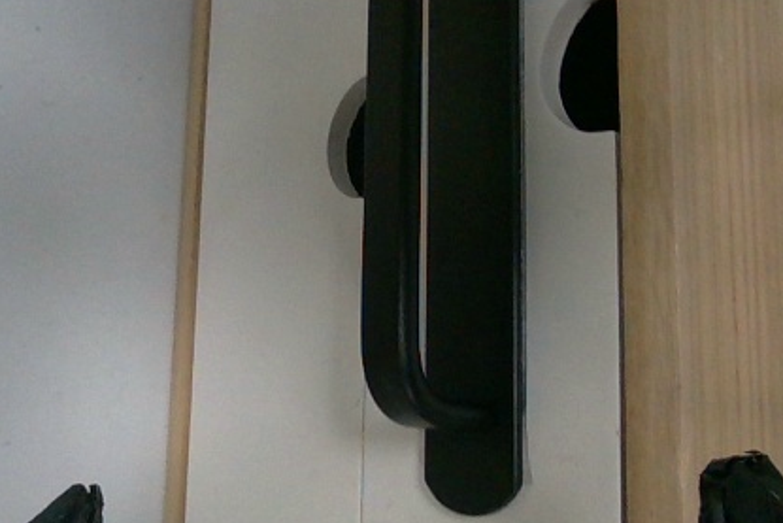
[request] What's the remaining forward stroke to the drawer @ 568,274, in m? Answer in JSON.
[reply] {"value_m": 0.079}
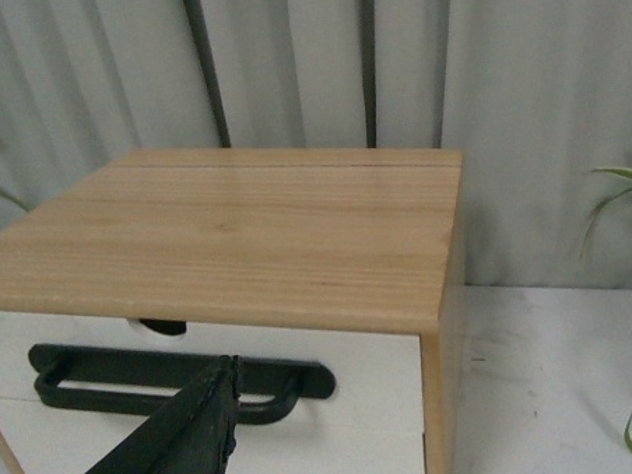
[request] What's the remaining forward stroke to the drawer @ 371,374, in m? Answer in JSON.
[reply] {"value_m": 0.169}
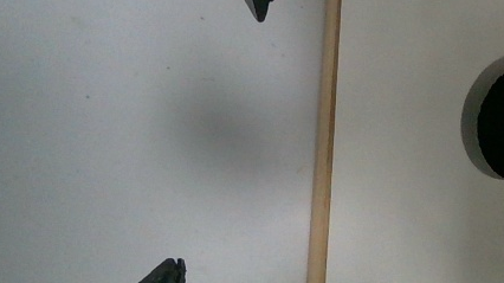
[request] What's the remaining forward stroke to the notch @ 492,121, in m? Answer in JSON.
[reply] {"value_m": 0.064}
